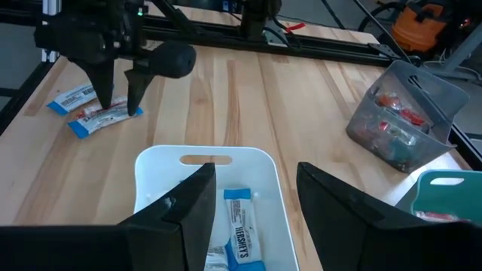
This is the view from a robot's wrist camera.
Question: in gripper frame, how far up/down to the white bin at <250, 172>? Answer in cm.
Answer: 8.6 down

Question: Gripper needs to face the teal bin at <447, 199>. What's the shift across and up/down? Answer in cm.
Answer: 27.0 to the right, 14.3 down

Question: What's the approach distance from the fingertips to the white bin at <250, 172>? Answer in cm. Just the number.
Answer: 15.2

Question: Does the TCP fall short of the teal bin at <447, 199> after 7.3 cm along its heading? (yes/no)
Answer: Yes

